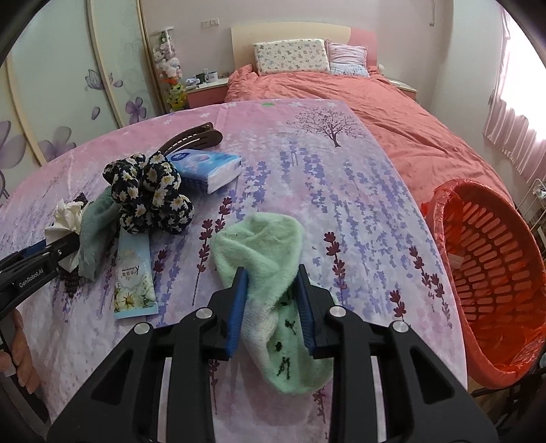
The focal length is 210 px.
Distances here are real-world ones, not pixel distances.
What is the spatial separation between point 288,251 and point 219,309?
5.4cm

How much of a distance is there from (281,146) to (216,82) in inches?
76.09

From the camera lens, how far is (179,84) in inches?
64.24

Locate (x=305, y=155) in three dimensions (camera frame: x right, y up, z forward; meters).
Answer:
(0.035, 0.072, 0.219)

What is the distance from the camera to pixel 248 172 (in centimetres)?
20.4

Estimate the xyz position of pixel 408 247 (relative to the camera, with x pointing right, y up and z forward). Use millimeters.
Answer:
(107, -20, 140)

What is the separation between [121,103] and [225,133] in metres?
1.701

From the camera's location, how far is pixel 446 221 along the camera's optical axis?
24.7 cm

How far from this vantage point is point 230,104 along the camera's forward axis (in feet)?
1.126

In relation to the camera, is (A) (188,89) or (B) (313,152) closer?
(B) (313,152)

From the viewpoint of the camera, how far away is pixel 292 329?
10.0cm

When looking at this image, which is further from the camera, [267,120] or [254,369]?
[267,120]

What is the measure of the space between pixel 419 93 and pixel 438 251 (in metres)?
3.121

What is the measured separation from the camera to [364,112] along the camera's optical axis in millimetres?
965

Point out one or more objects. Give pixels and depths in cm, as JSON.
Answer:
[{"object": "brown hair clip", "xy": [195, 136], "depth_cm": 22.2}, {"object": "orange duvet", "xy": [375, 112], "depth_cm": 97.1}, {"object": "blue tissue pack", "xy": [208, 164], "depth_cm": 17.4}, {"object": "light green sock", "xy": [266, 252], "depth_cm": 12.3}, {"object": "flowered tube", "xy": [133, 276], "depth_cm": 12.3}, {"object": "black floral scrunchie", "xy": [150, 194], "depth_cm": 13.2}]

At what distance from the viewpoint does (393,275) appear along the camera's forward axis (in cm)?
12.7

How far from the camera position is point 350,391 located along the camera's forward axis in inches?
1.57

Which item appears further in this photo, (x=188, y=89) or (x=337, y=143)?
(x=188, y=89)
